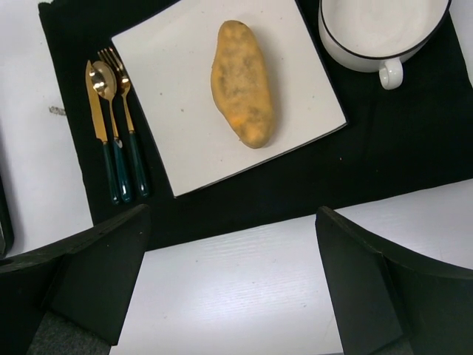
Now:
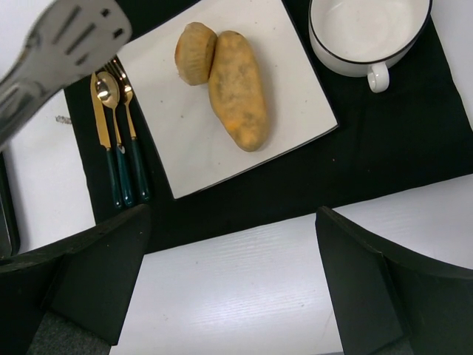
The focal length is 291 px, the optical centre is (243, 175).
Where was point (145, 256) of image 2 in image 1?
[145, 254]
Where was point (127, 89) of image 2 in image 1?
[124, 80]
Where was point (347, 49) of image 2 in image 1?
[359, 42]
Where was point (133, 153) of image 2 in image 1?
[131, 147]
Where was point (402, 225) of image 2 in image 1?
[409, 227]
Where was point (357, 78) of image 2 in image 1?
[367, 73]
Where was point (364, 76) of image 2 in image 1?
[376, 71]
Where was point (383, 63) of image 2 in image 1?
[398, 59]
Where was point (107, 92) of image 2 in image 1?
[103, 83]
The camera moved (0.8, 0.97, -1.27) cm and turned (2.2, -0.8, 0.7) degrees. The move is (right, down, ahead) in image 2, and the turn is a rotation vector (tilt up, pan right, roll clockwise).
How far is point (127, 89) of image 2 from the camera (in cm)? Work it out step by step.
Match in image 1: (124, 80)
Lens distortion: small
Without the rotation = (124, 80) rotated by (-2.2, 0.8, -0.7) degrees = (129, 94)
Disparity in y = 94 − 89 = 5 px, too small to triangulate
Depth ≈ 38.7 cm
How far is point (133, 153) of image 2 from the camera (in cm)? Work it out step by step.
Match in image 1: (131, 147)
Lens distortion: small
Without the rotation = (131, 147) rotated by (-2.2, 0.8, -0.7) degrees = (136, 160)
Disparity in y = 160 − 153 = 7 px, too small to triangulate
Depth ≈ 38.7 cm
